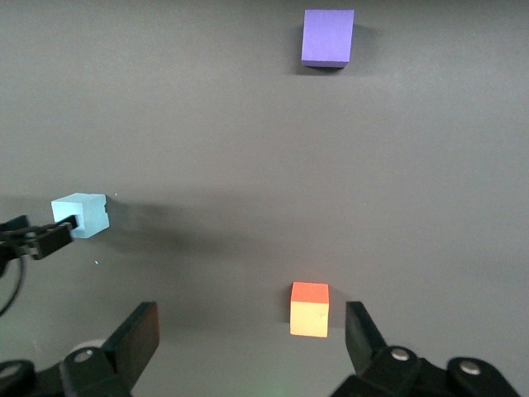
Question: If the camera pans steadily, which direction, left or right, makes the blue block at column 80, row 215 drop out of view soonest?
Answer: right

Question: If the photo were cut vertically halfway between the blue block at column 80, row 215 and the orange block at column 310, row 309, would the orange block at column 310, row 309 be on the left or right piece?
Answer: right

